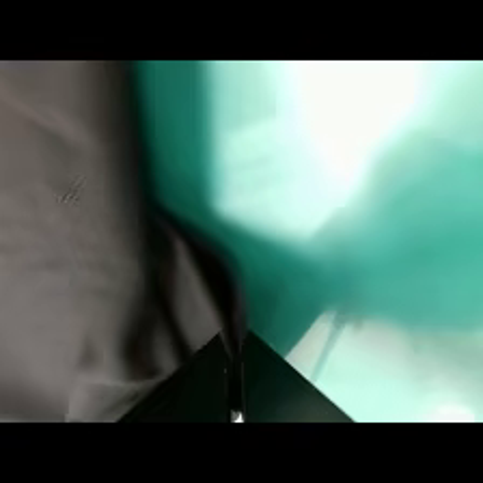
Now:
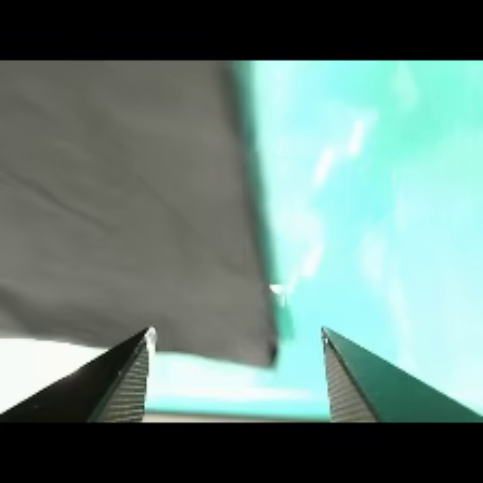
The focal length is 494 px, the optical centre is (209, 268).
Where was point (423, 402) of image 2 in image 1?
on the gripper
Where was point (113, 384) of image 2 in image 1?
on the gripper
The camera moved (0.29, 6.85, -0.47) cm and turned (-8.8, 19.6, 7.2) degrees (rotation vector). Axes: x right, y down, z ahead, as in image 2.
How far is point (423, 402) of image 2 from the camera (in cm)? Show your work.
In image 1: it moves with the camera, so can't triangulate
Depth ~ 10.8 cm
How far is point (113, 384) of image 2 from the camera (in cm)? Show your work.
In image 1: it moves with the camera, so can't triangulate
Depth ~ 12.8 cm
